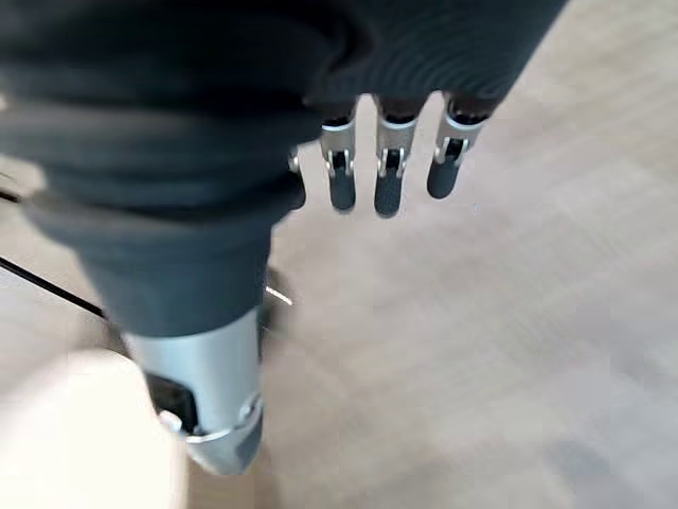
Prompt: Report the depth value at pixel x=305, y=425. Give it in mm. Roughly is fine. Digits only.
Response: 699

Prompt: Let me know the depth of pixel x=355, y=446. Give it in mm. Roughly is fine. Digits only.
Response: 642

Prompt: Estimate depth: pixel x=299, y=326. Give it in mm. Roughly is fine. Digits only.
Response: 840

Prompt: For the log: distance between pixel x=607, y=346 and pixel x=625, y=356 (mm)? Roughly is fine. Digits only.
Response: 28

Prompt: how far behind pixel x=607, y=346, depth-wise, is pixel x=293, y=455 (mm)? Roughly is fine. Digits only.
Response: 105

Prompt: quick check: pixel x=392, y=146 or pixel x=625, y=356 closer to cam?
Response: pixel x=392, y=146

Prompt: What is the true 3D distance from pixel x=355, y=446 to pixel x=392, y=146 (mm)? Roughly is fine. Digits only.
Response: 625

